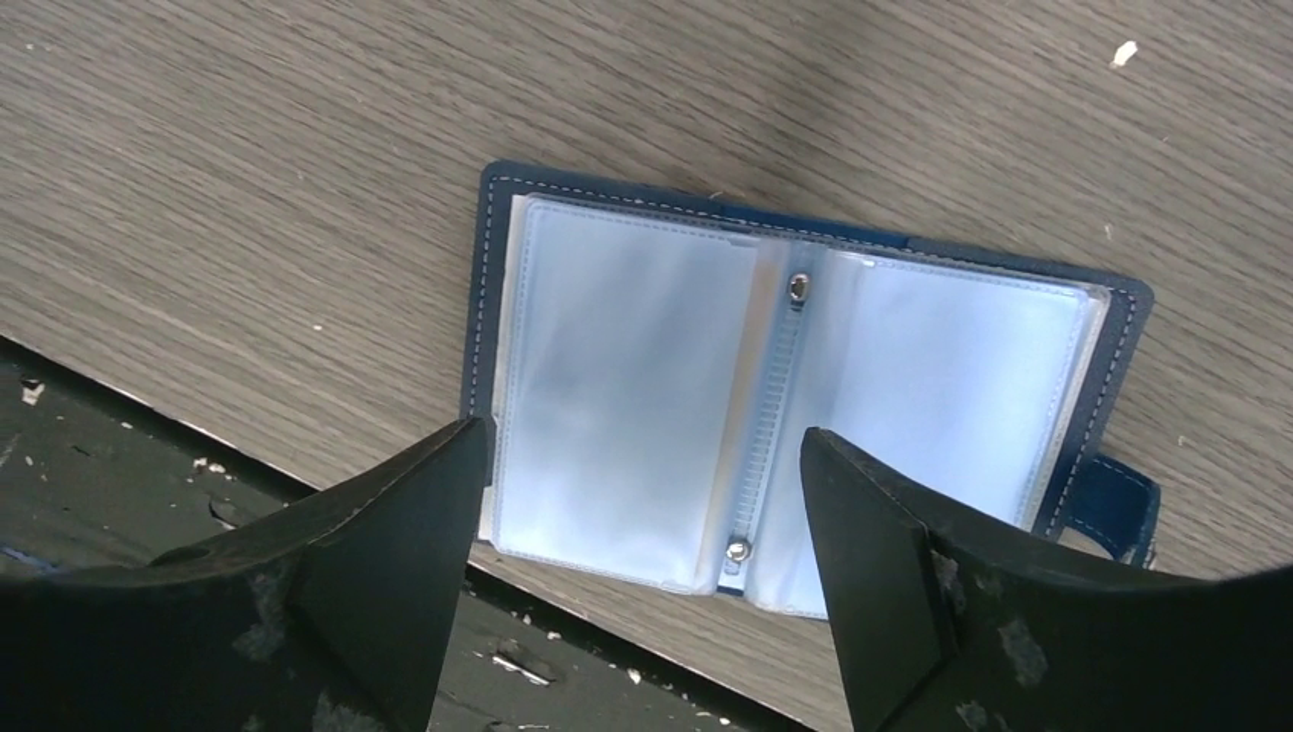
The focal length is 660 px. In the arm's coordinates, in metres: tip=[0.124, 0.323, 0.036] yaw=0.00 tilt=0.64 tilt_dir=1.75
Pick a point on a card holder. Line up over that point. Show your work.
Card holder: pixel (688, 331)
Spot straight below the gripper: (648, 415)
Offset right in the image ≈ 0.009 m
Offset up in the image ≈ 0.022 m
Image right, in the arm's axes = (cos(yaw), sin(yaw)) = (cos(0.00), sin(0.00)) = (1.000, 0.000)
Image up, in the arm's axes = (-sin(yaw), cos(yaw)) = (0.000, 1.000)
Move = offset right × image right + offset up × image up = 0.009 × (1.000, 0.000) + 0.022 × (0.000, 1.000) = (0.009, 0.022) m
New position = tip + move = (0.124, 0.323) + (0.009, 0.022) = (0.133, 0.345) m
Distance to move = √(0.009² + 0.022²) = 0.024 m
Lined up already (within 0.02 m)? 0.024 ≥ 0.02, so no
